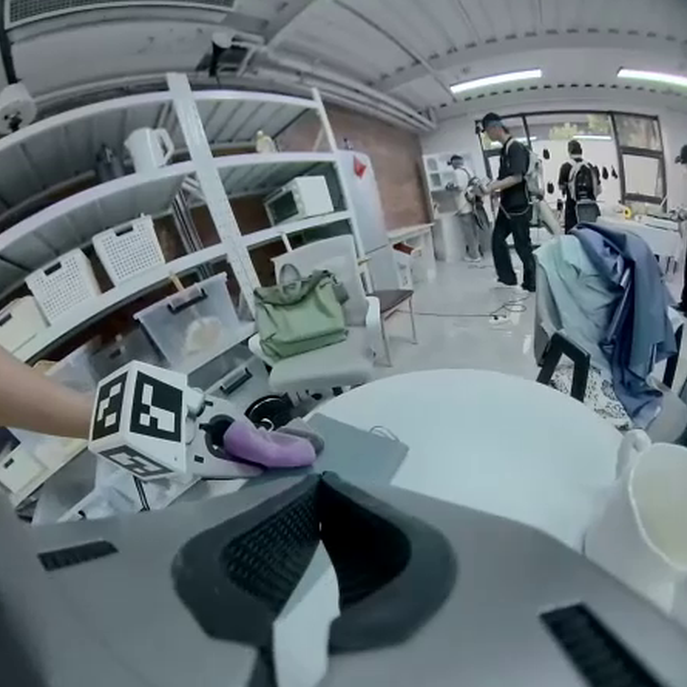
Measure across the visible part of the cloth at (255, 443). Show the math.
True span: about 11.0 cm
Endpoints: (223, 433), (312, 461)
Span in pixels = sqrt((312 - 223)^2 + (461 - 433)^2) = 93 px
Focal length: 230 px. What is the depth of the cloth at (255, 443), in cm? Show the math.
Distance from the camera = focal length * true span / span in pixels = 230 * 11.0 / 93 = 27.2 cm
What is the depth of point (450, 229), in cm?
346.5
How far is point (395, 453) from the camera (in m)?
0.258
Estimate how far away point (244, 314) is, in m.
1.243
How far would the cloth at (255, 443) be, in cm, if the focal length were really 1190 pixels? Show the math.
Distance from the camera = focal length * true span / span in pixels = 1190 * 11.0 / 93 = 140.8 cm
